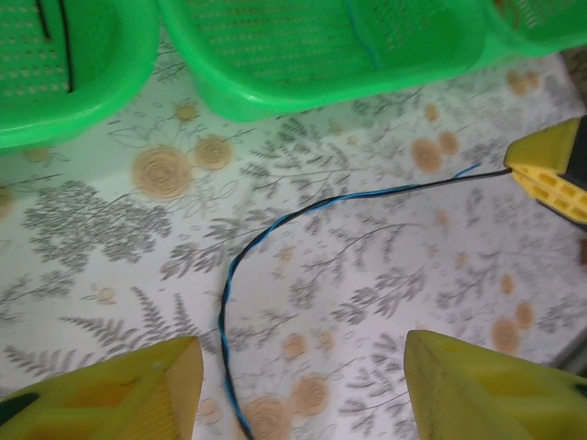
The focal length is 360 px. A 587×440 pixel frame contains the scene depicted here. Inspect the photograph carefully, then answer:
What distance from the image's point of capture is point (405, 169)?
356 millimetres

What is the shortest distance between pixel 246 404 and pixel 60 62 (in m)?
0.269

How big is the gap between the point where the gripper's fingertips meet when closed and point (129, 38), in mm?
168

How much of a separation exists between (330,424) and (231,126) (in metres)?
0.245

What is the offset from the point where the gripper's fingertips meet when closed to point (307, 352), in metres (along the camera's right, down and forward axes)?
(0.007, 0.067, 0.180)

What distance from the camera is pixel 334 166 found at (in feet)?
1.055

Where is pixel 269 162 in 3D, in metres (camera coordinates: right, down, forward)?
(-0.023, -0.048, 0.296)

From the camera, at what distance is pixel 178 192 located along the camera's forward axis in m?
0.261

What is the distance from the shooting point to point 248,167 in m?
0.287

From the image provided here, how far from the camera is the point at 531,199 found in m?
0.428

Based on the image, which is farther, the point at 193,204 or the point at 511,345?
the point at 511,345

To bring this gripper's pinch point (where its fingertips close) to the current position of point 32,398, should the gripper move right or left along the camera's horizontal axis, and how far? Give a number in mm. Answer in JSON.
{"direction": "left", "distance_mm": 50}

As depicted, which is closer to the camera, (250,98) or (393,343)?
(250,98)

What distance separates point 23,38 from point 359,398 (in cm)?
35.4

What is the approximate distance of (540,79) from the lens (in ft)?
1.626

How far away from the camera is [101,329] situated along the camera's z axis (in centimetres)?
22.3

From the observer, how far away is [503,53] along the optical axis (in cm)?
33.4

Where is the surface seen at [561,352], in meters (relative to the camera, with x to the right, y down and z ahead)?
(0.292, 0.145, 0.389)

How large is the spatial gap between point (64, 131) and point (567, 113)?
61.1 centimetres

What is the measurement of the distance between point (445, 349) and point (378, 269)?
0.241 metres

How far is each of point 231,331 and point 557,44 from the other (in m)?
0.386

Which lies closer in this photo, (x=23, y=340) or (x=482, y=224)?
(x=23, y=340)

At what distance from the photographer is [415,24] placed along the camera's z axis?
33.0 cm

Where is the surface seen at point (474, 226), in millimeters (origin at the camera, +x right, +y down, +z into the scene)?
(189, 7, 377)

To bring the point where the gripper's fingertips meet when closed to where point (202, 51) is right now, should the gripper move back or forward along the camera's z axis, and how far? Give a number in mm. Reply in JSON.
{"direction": "forward", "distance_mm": 91}

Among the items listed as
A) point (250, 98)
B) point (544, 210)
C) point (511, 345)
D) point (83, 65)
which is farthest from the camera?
point (544, 210)

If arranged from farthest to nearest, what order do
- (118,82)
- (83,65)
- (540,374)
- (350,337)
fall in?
(350,337)
(83,65)
(118,82)
(540,374)
